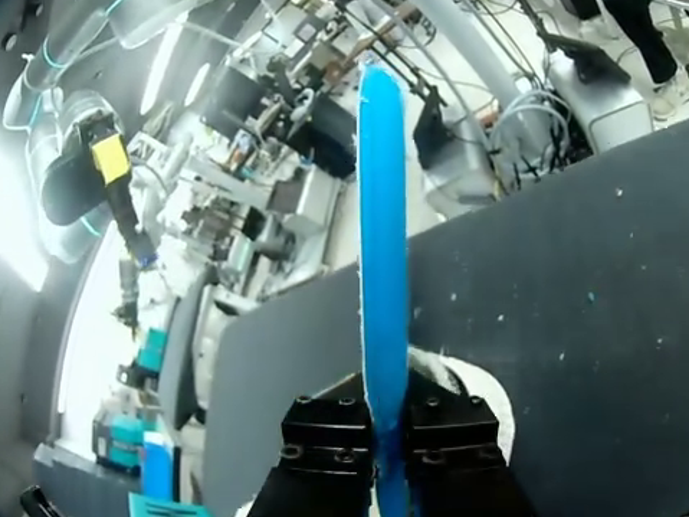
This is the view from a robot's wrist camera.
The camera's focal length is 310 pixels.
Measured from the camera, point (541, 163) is 80 cm away.
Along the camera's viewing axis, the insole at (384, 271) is 7 cm out.
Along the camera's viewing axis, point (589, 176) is 14 cm out.
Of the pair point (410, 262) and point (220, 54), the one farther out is point (220, 54).
